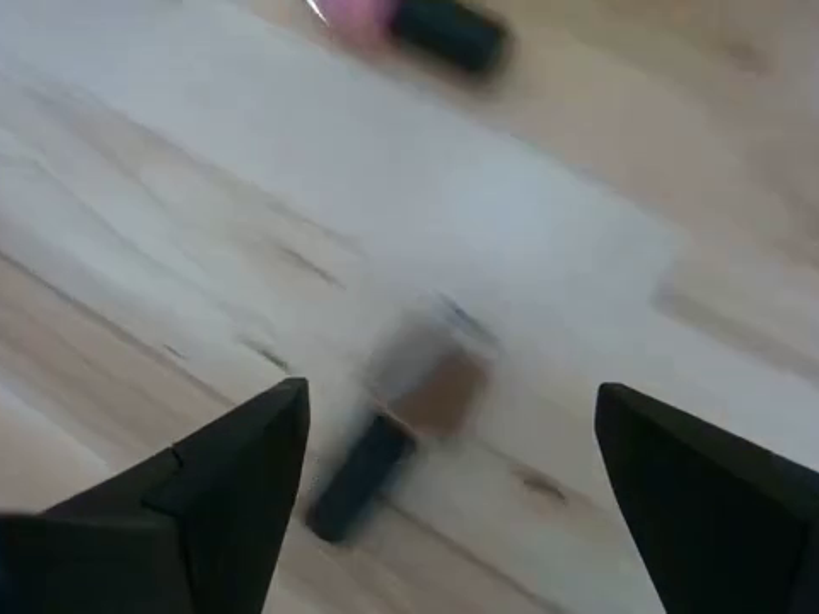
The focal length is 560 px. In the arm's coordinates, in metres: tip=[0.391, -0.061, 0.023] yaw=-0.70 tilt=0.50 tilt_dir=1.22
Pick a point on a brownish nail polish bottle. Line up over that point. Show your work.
Brownish nail polish bottle: at (405, 425)
Spot straight below the gripper: (466, 397)
Error right in the image ≈ -0.016 m
Error up in the image ≈ -0.007 m
Image right, in the arm's axes = (cos(yaw), sin(yaw)) = (cos(-0.70), sin(-0.70)) = (0.765, -0.644)
Image up, in the arm's axes = (-sin(yaw), cos(yaw)) = (0.644, 0.765)
Move = error right × image right + error up × image up = -0.016 × (0.765, -0.644) + (-0.007) × (0.644, 0.765) = (-0.017, 0.005) m
Goal = tip + move = (0.391, -0.061) + (-0.017, 0.005) = (0.374, -0.056) m
Distance to move = √((-0.017)² + 0.005²) = 0.018 m
Already lined up (within 0.02 m)? 0.018 < 0.02, so yes
